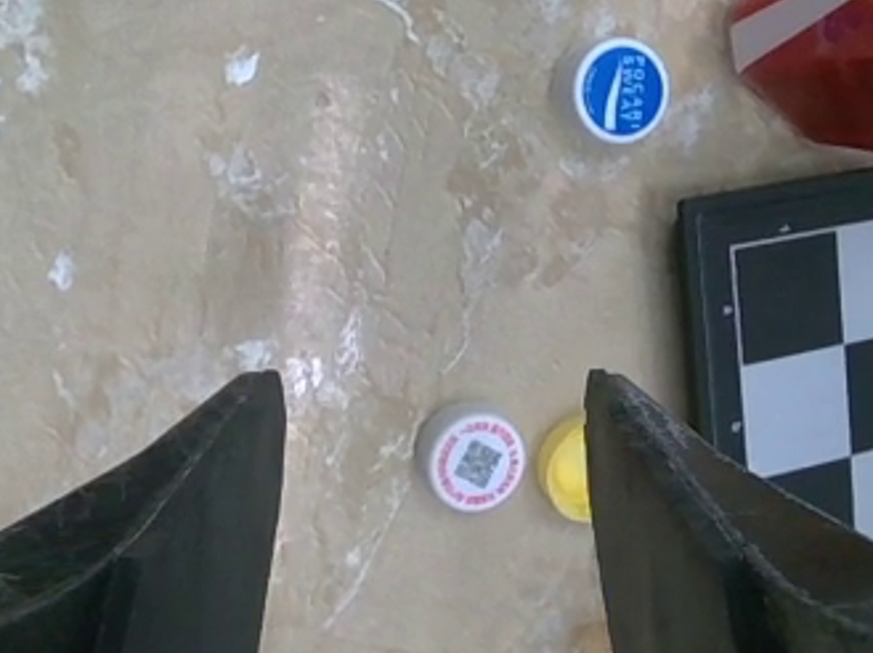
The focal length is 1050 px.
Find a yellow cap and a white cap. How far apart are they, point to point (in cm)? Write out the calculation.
Yellow cap: at (555, 481), depth: about 31.0 cm
White cap: at (470, 455), depth: about 29.6 cm
Gap across the image: about 2.8 cm
Depth gap = 31.0 - 29.6 = 1.4 cm
Straight-line distance = sqrt(gap across the image^2 + depth gap^2) = sqrt(2.8^2 + 1.4^2) = 3.1 cm
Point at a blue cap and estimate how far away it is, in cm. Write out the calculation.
Location: (619, 94)
Edges: (620, 38), (620, 142)
Apparent size = 142 - 38 = 104 px
True size: about 2.8 cm
Distance from the camera = focal length * true size / apparent size = 1050 * 2.8 / 104 = 28.3 cm
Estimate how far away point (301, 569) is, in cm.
29.7
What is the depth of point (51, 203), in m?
0.265
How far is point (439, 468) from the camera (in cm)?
29.4
